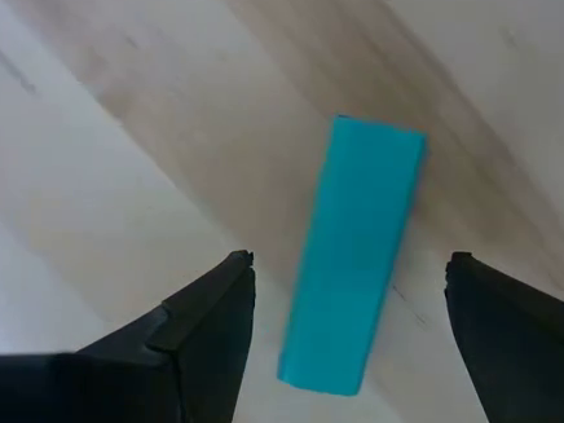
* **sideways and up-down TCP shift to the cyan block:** 0.1 centimeters to the right, then 0.4 centimeters up
